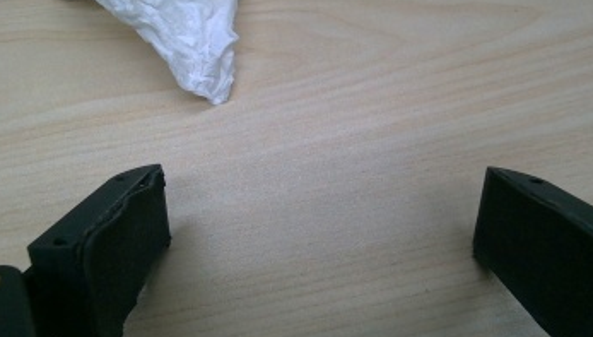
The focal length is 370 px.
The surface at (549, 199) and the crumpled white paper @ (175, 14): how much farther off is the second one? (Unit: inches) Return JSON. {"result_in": 1.9}
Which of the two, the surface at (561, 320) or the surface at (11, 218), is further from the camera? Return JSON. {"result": "surface at (11, 218)"}
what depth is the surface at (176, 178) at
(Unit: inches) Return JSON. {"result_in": 4.4}
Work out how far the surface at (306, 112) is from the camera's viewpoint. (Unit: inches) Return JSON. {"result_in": 4.8}
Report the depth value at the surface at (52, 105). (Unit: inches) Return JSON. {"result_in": 4.8}
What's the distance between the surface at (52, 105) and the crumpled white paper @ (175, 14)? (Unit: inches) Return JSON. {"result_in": 2.0}
